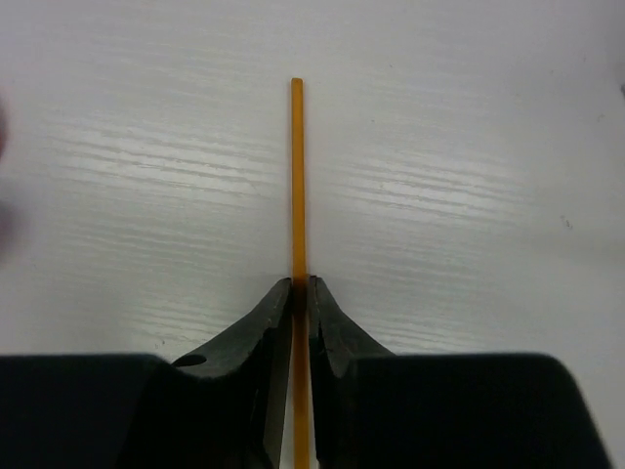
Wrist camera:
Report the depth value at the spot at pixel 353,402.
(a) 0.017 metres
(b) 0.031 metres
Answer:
(b)
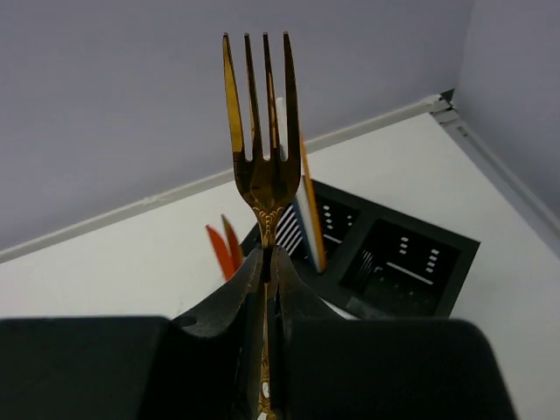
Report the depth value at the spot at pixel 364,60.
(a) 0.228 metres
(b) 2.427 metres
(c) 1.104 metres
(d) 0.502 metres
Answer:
(d)
